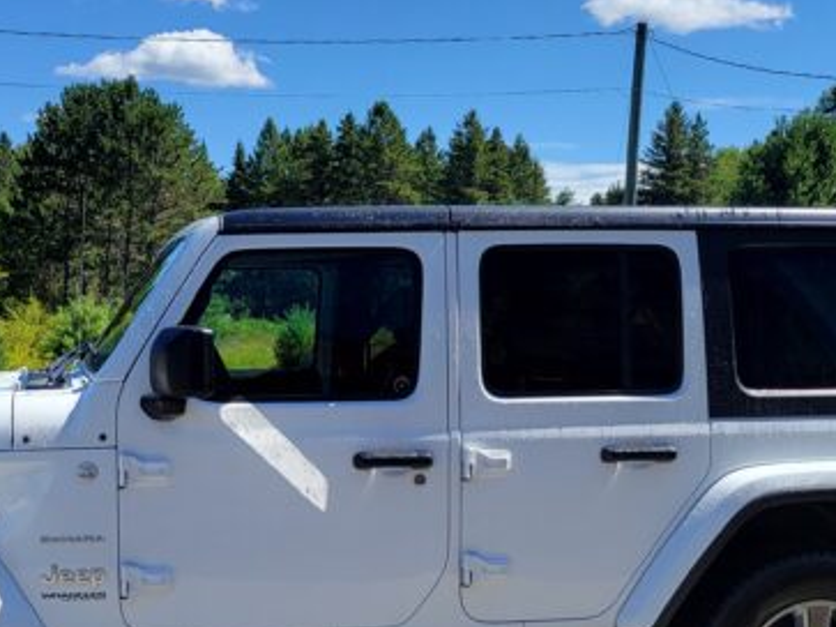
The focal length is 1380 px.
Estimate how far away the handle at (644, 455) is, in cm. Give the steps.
Edges: (599, 455), (679, 454)
Actual size ≈ 23.5 cm
Size in the image = √((679 - 599)² + (455 - 454)²) = 80 px
Distance from the camera = focal length × actual size / size in the image = 1380 × 23.5 / 80 = 405.4 cm
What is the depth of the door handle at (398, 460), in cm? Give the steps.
Edges: (351, 460), (434, 460)
Actual size ≈ 23.7 cm
Size in the image = 434 - 351 = 83 px
Distance from the camera = focal length × actual size / size in the image = 1380 × 23.7 / 83 = 394.0 cm
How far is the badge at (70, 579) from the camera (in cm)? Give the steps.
Edges: (39, 579), (108, 585)
Actual size ≈ 19.6 cm
Size in the image = √((108 - 39)² + (585 - 579)²) = 69 px
Distance from the camera = focal length × actual size / size in the image = 1380 × 19.6 / 69 = 392.0 cm
